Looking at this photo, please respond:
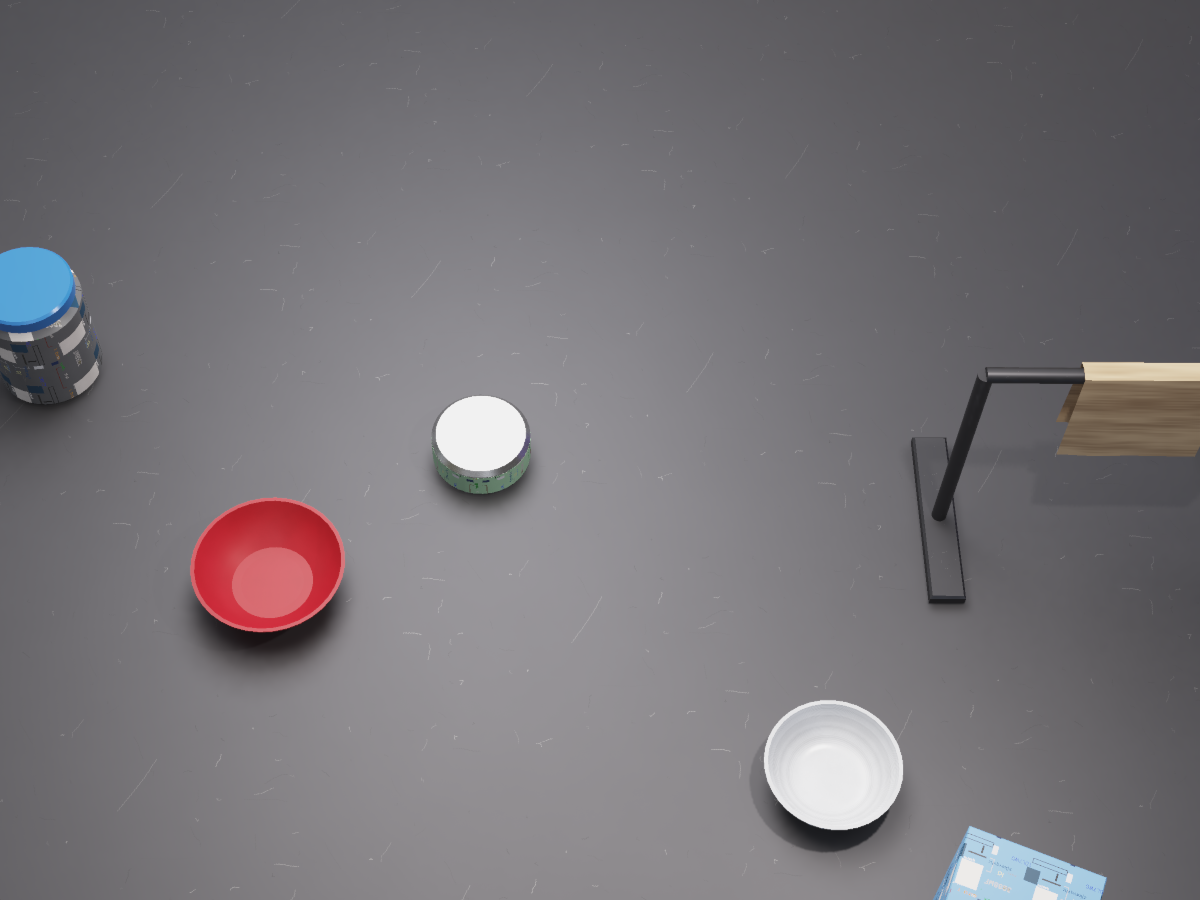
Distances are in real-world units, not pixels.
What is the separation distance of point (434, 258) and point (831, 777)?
2.020 ft

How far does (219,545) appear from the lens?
1607 mm

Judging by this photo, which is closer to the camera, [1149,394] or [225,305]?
[1149,394]

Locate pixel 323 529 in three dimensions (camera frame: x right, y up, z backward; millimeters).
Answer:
(-230, -66, -1609)

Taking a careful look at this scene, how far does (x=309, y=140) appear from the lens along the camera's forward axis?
1.875 meters

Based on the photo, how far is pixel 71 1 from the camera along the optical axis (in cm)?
196.7

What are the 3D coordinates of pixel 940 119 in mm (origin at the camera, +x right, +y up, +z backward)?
(336, 326, -1909)

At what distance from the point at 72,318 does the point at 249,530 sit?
0.768 feet

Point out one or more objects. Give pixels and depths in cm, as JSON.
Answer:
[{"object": "bowl", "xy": [267, 564], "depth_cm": 161.8}]

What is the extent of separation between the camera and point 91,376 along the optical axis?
5.585 feet

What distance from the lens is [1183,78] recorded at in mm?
1947

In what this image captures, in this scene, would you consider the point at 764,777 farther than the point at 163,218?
No

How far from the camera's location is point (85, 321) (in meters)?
1.659

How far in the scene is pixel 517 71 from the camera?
1930 mm

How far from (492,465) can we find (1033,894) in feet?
1.907

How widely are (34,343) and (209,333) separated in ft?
0.578

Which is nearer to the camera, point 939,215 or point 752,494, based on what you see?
point 752,494

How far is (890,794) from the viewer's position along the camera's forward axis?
59.01 inches
